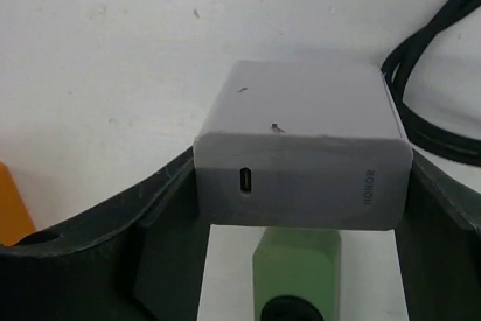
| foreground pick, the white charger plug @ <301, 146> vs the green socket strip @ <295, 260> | the white charger plug |
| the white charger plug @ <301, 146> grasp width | 5.4 centimetres |
